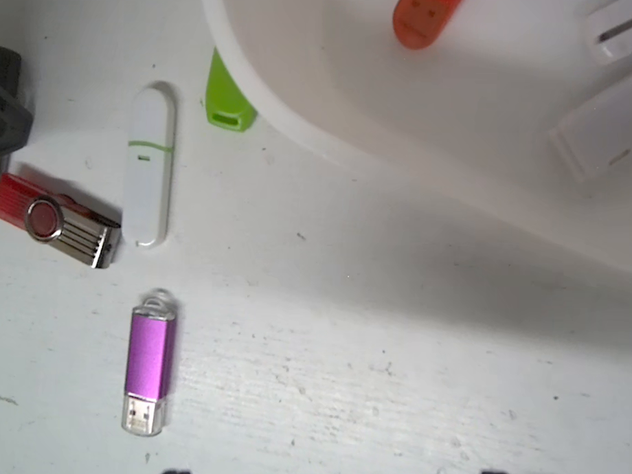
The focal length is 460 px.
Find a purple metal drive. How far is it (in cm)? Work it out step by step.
Location: (154, 315)
Edges: (142, 436), (156, 291)
Apparent size = sqrt((156 - 142)**2 + (436 - 291)**2) = 146 px
Real size ~ 5.5 cm
Distance = focal length * real size / apparent size = 460 * 5.5 / 146 = 17.3 cm
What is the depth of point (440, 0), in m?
0.153
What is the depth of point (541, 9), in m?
0.154
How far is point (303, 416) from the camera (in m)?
0.179
